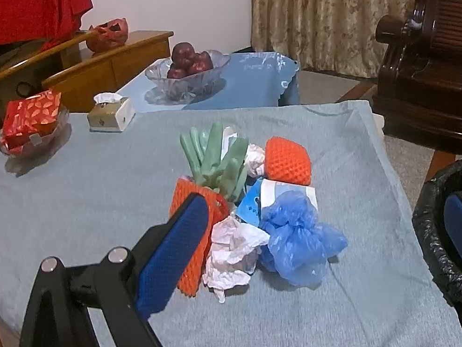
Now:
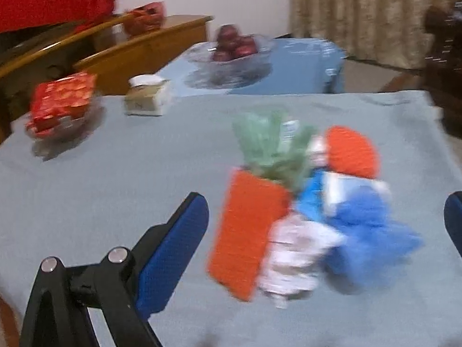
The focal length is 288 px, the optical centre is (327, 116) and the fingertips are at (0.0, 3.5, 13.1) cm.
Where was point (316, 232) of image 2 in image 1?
[247, 233]
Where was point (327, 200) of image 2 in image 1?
[261, 204]
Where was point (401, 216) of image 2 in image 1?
[336, 220]
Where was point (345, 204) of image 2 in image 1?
[274, 208]
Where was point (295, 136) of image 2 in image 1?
[231, 148]
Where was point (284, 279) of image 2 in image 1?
[224, 276]
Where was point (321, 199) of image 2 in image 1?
[260, 204]
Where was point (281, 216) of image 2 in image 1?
[220, 219]
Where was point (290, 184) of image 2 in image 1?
[226, 192]
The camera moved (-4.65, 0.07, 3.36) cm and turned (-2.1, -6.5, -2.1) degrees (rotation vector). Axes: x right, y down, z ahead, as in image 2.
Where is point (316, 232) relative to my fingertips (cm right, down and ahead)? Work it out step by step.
Match in image 1: (247, 233)
Lens distortion: too large to triangulate
Depth ~ 26.4 cm
Right of the camera ~ -1.1 cm
Down from the camera ~ 11.2 cm
From the fingertips = (right, down, depth) - fingertips = (-1.1, 11.2, 26.4) - (0.0, 3.5, 13.1) = (-1.1, 7.7, 13.3) cm
Would the fingertips close on that exact spot? no
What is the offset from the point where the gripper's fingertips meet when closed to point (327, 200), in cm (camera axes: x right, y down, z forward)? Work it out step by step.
Match in image 1: (261, 204)
Lens distortion: too large to triangulate
Depth ~ 33.3 cm
Right of the camera ~ 0.0 cm
Down from the camera ~ 9.9 cm
From the fingertips = (right, down, depth) - fingertips = (0.0, 9.9, 33.3) - (0.0, 3.5, 13.1) = (0.0, 6.4, 20.2) cm
Would the fingertips close on that exact spot? no
